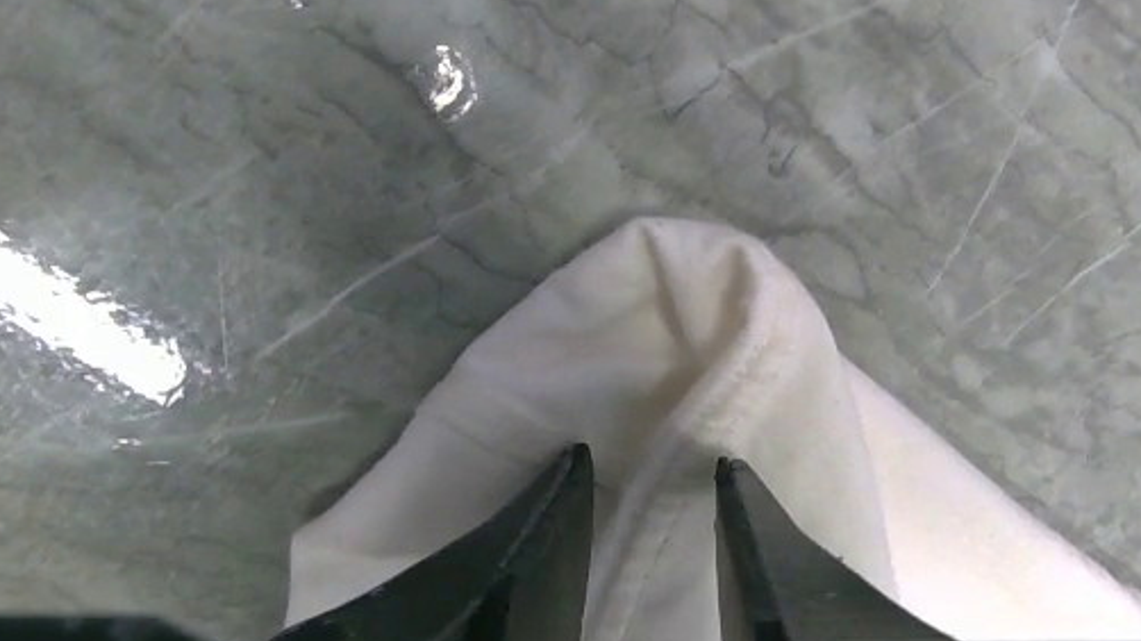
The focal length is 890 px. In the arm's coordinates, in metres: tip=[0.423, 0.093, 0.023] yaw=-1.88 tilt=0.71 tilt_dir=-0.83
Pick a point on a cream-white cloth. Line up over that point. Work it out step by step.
Cream-white cloth: pixel (673, 351)
Going straight down, the gripper lands at: (641, 463)
Gap right in the image ≈ 0.005 m
Gap up in the image ≈ 0.020 m
Image right, in the arm's axes = (cos(yaw), sin(yaw)) = (cos(-1.88), sin(-1.88)) = (-0.304, -0.953)
Image up, in the arm's axes = (-sin(yaw), cos(yaw)) = (0.953, -0.304)
Move = gap right * image right + gap up * image up = 0.005 * (-0.304, -0.953) + 0.020 * (0.953, -0.304) = (0.018, -0.011) m
Target = tip + move = (0.423, 0.093) + (0.018, -0.011) = (0.441, 0.082) m
Distance to move = sqrt(0.018^2 + (-0.011)^2) = 0.021 m
Lined up before moving (within 0.02 m)? 0.021 >= 0.02, so no
